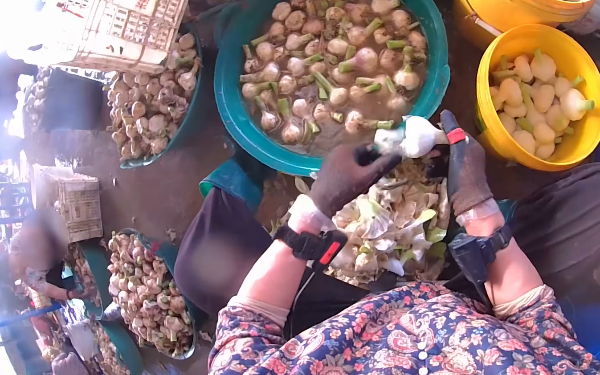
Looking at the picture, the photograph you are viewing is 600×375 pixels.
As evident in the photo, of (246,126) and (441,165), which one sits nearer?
(441,165)

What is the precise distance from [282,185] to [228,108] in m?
0.258

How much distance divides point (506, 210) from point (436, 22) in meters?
0.404

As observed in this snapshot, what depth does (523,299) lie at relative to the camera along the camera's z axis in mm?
246

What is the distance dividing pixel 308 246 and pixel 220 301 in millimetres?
208

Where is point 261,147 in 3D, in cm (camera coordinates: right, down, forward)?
(-9.0, -9.1, 62.5)

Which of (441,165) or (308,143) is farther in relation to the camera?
(308,143)

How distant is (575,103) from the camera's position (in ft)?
0.945

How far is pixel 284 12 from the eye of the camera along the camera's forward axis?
615 mm

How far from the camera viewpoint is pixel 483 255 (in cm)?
27.6

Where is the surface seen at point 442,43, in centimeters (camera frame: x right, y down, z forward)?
(27.8, -28.9, 44.2)

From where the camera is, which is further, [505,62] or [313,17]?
[313,17]

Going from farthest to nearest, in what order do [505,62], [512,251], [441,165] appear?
1. [505,62]
2. [441,165]
3. [512,251]

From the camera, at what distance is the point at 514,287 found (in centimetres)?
26.0

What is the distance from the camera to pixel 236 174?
0.631 metres

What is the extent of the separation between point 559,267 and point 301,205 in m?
0.394

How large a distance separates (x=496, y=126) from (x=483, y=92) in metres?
0.062

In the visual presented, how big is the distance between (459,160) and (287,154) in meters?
0.388

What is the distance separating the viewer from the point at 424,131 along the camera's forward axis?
33.1 centimetres

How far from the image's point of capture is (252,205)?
59.6cm

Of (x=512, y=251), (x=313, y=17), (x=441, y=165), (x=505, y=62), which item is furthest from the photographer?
(x=313, y=17)

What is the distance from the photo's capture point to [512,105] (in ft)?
1.359

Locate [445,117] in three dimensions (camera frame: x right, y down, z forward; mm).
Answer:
(191, -92, 319)
